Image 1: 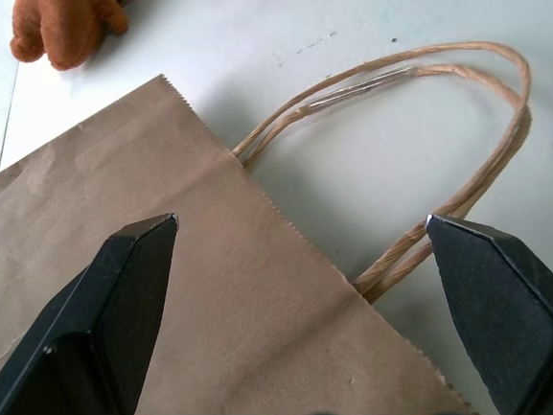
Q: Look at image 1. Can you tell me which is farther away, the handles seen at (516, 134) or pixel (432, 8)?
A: Pixel (432, 8).
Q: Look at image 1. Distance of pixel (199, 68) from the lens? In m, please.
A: 0.221 meters.
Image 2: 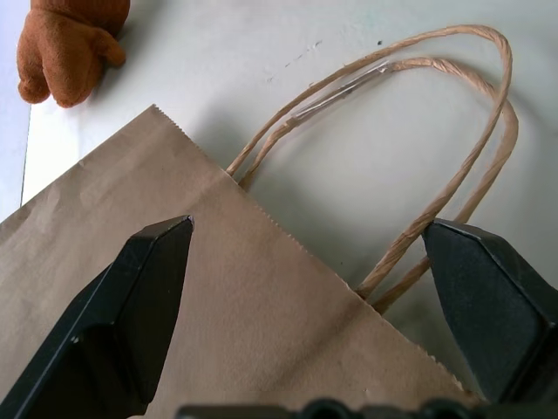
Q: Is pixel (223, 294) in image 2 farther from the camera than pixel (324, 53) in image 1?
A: No.
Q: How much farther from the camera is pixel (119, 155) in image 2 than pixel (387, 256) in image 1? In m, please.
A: 0.058 meters.
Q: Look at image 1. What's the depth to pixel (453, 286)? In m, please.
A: 0.091 meters.
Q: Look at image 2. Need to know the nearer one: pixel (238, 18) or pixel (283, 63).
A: Pixel (283, 63).
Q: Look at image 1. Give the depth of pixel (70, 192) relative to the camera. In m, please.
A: 0.174 meters.
